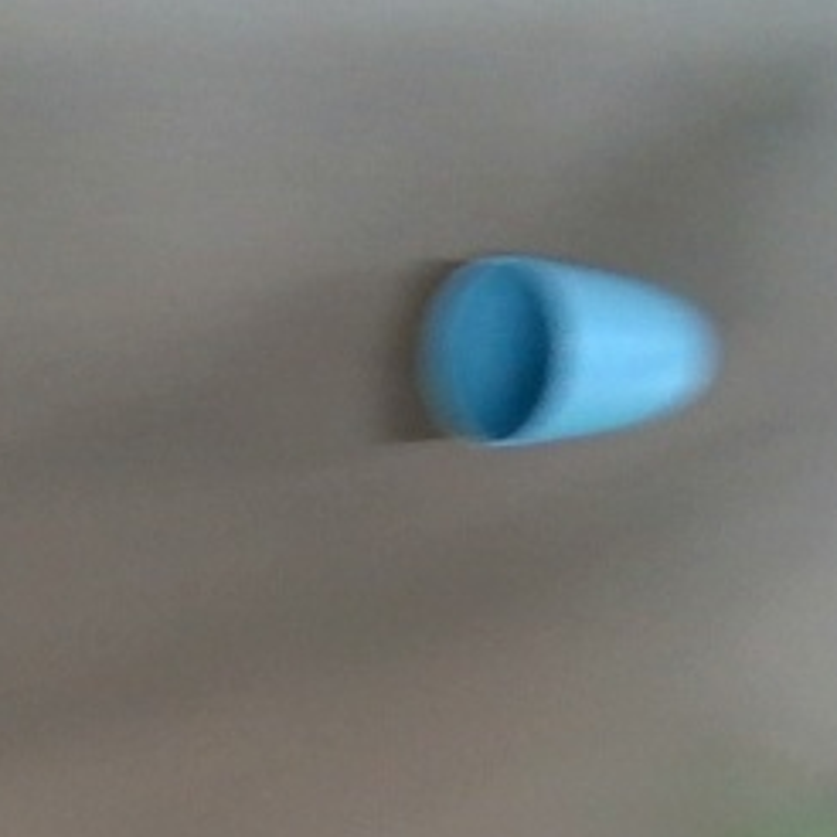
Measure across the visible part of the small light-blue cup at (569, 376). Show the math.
Real size ≈ 7.1 cm
Edge pixels: (569, 267), (569, 437)
Apparent size = 437 - 267 = 170 px
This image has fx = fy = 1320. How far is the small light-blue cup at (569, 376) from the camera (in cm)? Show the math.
Depth = focal length · real size / apparent size = 1320 · 7.1 / 170 = 55.1 cm
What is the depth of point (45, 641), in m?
0.533
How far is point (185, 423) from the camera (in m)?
0.532
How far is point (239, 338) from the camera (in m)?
0.532
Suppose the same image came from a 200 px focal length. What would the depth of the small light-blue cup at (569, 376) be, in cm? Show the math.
Depth = focal length · real size / apparent size = 200 · 7.1 / 170 = 8.4 cm
